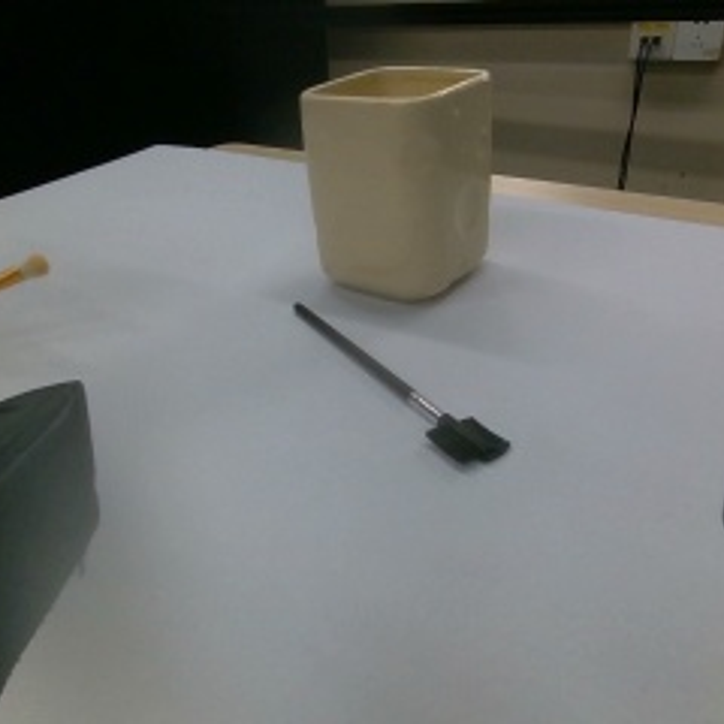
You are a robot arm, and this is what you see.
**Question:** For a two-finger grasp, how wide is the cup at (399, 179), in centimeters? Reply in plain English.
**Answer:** The real width of the cup at (399, 179) is roughly 10 centimeters.

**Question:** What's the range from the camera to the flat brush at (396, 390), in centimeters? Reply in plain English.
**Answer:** The estimated depth of the flat brush at (396, 390) from the camera is 30 centimeters.

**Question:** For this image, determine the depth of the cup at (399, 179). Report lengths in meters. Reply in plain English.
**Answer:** Measured from the camera, the cup at (399, 179) is 0.32 meters away.

